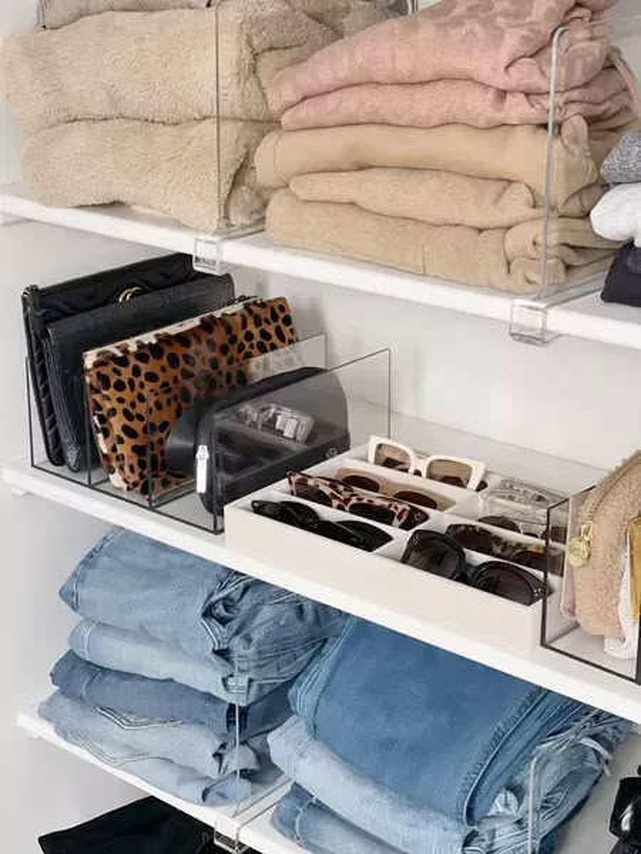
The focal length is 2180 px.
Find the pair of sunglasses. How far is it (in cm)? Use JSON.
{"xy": [473, 577], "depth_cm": 210.0}
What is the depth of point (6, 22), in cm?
242.8
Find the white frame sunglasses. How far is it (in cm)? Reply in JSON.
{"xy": [428, 461], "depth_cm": 234.4}
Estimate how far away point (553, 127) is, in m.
1.932
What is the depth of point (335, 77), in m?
2.076
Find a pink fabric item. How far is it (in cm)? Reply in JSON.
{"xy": [456, 106], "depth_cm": 199.0}
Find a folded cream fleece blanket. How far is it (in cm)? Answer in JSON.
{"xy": [445, 155], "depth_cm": 201.5}
